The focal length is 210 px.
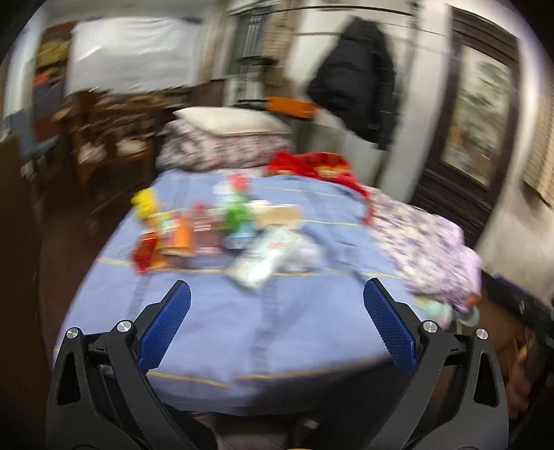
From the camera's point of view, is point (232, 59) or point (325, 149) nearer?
point (325, 149)

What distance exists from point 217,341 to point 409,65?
65.04 inches

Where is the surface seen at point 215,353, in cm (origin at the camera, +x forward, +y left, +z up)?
(17.4, 6.2, -13.0)

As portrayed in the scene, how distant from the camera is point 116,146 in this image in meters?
0.77

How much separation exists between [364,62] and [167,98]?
2.89 meters

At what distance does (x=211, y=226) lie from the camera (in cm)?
27.4

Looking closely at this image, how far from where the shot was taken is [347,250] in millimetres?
337

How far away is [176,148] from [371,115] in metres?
1.09

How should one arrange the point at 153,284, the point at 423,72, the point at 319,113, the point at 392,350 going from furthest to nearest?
the point at 319,113, the point at 423,72, the point at 153,284, the point at 392,350

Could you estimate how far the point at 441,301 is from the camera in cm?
48.1

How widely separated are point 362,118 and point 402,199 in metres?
0.74

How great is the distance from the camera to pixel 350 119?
35.02 inches

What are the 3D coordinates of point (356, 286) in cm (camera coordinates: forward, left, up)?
(27.9, -11.1, -9.2)

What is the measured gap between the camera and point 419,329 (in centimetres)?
6.1

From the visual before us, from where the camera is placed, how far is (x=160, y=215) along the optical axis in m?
0.30

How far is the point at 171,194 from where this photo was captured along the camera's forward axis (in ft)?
1.36

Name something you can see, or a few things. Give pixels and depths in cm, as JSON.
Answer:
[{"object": "colourful wrapper litter", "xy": [178, 235], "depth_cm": 26.4}]
